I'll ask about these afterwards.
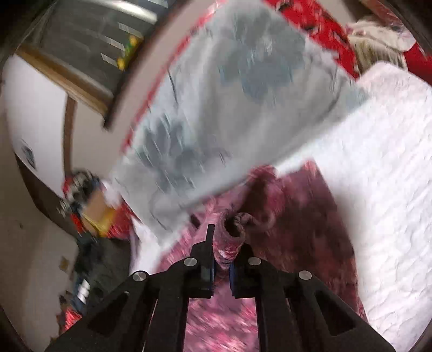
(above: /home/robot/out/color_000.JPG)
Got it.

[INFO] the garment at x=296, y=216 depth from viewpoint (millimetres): 166
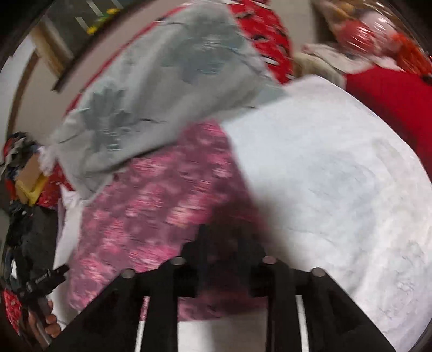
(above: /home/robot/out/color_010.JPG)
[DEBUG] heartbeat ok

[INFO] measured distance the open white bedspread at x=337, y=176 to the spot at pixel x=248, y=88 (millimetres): 219
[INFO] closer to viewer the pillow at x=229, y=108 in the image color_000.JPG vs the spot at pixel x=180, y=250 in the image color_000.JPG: pillow at x=229, y=108 in the image color_000.JPG
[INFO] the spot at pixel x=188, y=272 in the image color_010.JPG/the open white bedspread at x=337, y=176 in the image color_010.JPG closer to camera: spot at pixel x=188, y=272 in the image color_010.JPG
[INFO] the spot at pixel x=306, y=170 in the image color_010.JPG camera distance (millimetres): 162
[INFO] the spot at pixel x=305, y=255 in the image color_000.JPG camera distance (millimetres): 135
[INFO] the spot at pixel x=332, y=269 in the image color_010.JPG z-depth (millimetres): 100
